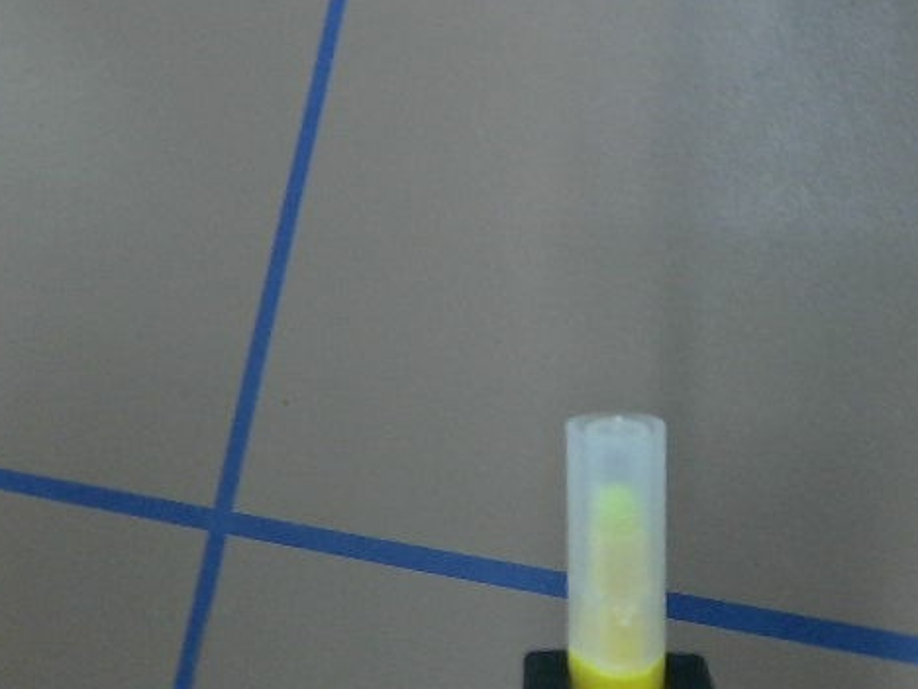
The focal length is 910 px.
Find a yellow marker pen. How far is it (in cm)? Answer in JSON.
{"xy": [612, 448], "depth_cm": 15.3}
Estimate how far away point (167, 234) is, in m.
0.47
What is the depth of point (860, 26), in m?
0.42
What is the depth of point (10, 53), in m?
0.53
